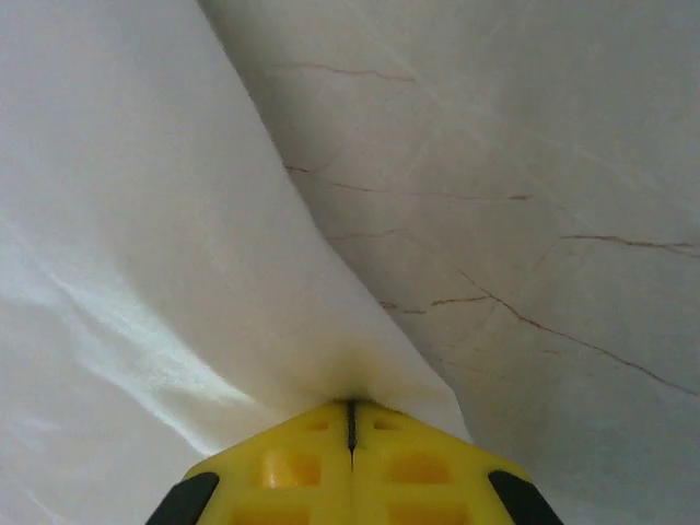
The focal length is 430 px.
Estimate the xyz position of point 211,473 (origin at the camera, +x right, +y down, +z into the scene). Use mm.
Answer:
(-20, 31, 64)

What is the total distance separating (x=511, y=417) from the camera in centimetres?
7.9

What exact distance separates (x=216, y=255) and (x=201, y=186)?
0.044ft

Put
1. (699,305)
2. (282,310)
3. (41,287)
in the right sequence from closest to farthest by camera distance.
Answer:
(699,305), (282,310), (41,287)

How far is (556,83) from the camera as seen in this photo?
0.182ft

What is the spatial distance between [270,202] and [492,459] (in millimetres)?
56

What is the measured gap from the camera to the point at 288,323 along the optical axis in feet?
0.28

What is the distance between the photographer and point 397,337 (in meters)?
0.08

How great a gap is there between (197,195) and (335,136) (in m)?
0.03

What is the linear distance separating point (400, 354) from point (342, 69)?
50 millimetres

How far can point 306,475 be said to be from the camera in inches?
2.79

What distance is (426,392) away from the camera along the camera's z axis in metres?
0.08

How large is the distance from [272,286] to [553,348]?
5.1 centimetres

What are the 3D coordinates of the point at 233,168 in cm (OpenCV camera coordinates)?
(-2.0, -1.7, 7.7)

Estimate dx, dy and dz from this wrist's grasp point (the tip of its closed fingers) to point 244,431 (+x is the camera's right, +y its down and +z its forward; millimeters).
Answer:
(-25, 4, 8)

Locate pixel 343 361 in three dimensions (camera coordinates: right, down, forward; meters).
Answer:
(0.000, 0.019, 0.083)

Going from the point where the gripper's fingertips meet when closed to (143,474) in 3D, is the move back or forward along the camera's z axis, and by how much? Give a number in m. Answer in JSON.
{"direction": "forward", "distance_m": 0.028}

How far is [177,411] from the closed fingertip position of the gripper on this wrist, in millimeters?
45

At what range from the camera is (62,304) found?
10.6cm

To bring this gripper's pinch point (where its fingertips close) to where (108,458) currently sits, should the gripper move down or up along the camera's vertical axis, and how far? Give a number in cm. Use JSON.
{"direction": "down", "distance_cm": 2.2}

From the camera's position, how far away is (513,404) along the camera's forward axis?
78 millimetres

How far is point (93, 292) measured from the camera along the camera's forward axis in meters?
0.10

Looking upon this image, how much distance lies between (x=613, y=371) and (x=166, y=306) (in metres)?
0.09

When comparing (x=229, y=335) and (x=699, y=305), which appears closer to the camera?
(x=699, y=305)

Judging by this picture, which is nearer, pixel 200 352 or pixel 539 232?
pixel 539 232

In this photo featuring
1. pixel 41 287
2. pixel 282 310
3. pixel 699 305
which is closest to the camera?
pixel 699 305

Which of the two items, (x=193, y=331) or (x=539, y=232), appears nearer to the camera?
(x=539, y=232)
